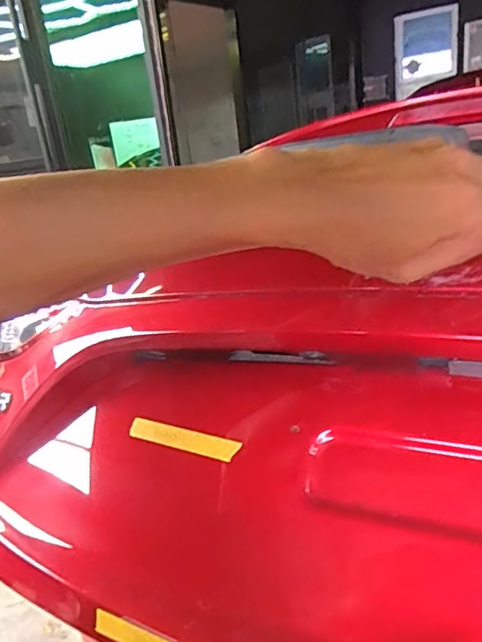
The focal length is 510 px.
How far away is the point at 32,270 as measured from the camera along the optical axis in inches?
9.89

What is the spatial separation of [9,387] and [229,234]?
16.73 inches

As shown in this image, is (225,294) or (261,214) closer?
(261,214)

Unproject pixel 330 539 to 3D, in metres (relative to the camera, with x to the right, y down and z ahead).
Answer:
(0.067, 0.164, 0.387)

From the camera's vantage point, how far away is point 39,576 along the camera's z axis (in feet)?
1.51

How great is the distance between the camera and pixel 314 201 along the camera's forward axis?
27.2 centimetres

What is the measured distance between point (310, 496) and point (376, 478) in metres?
0.05

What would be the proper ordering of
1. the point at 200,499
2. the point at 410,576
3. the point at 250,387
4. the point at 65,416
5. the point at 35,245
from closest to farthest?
the point at 35,245
the point at 410,576
the point at 200,499
the point at 250,387
the point at 65,416

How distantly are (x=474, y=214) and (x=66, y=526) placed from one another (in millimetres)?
438

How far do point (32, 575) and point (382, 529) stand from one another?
1.052ft

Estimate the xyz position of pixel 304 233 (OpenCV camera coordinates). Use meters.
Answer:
(0.033, -0.046, 0.273)

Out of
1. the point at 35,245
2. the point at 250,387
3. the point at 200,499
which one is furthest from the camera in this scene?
the point at 250,387

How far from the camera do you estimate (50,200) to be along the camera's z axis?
0.814 ft

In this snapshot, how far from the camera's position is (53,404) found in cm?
53.2

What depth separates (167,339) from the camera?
0.43 metres

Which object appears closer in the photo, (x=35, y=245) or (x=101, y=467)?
(x=35, y=245)

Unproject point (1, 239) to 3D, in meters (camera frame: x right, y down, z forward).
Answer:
(-0.115, -0.039, 0.240)

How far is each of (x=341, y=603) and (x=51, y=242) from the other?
1.031 feet

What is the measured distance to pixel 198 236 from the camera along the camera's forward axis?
0.869ft

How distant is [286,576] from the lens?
38.7 cm

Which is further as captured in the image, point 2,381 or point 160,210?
point 2,381

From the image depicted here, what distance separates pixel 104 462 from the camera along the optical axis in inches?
19.19

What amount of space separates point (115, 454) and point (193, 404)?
8.9 cm
